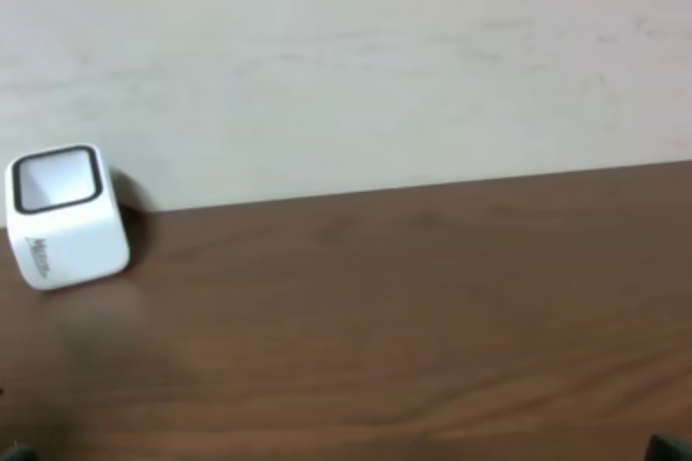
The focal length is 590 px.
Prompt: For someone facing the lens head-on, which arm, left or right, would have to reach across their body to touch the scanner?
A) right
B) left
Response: B) left

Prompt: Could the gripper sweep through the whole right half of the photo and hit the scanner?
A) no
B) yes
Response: A) no

